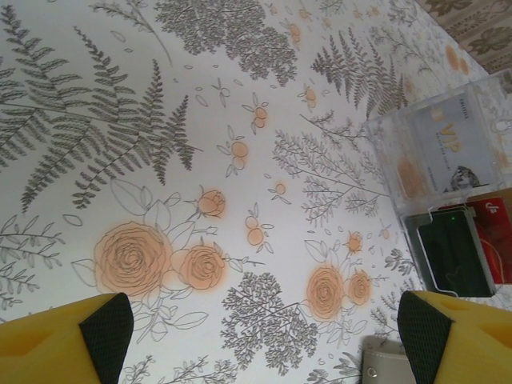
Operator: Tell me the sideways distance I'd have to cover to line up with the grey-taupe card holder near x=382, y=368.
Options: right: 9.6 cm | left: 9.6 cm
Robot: right: 9.6 cm
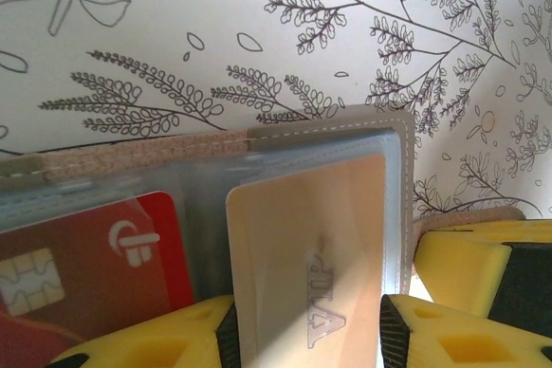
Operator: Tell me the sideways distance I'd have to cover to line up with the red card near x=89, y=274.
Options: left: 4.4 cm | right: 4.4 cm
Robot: left: 4.4 cm
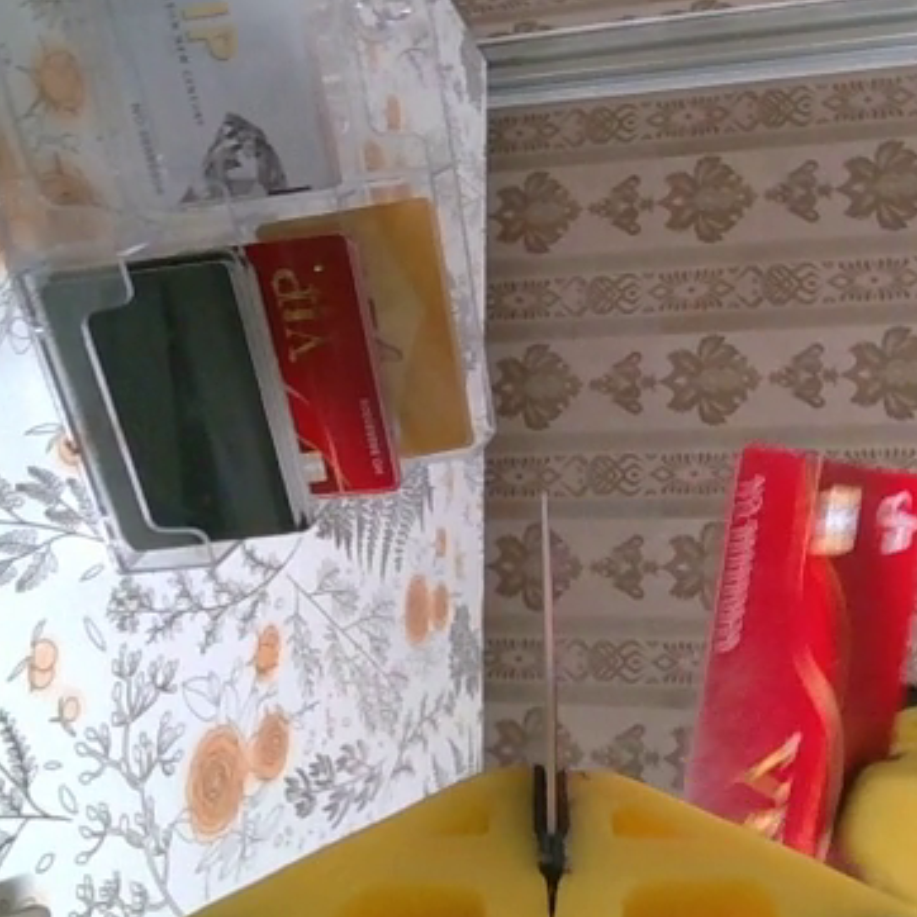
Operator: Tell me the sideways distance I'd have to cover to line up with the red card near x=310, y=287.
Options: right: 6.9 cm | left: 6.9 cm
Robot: left: 6.9 cm
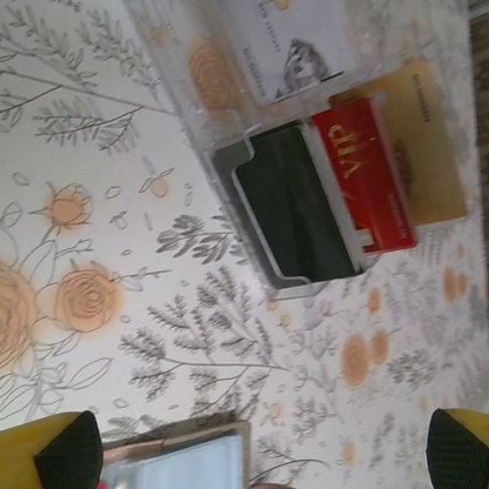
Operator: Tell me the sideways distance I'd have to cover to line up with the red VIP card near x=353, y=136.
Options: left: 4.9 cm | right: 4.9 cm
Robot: right: 4.9 cm
